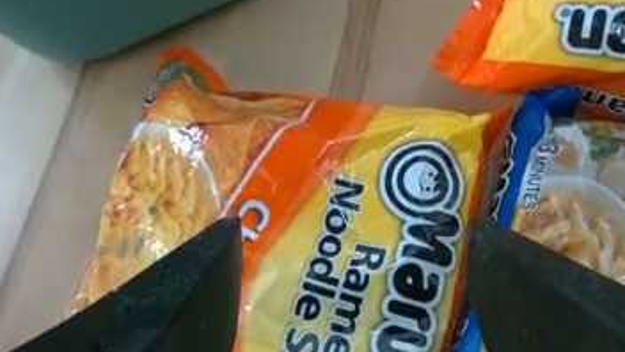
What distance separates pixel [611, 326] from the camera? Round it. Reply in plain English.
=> From the lens, pixel [611, 326] is about 7 cm away.
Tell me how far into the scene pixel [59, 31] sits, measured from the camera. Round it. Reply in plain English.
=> Along the camera's viewing axis, pixel [59, 31] is 19 cm out.
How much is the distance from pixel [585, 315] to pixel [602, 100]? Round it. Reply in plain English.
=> The actual distance between pixel [585, 315] and pixel [602, 100] is close to 12 cm.
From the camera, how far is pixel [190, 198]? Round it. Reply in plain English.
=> In this image, the depth of pixel [190, 198] is roughly 16 cm.
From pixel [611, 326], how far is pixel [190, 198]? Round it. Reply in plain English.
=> The real-world distance between pixel [611, 326] and pixel [190, 198] is approximately 12 cm.
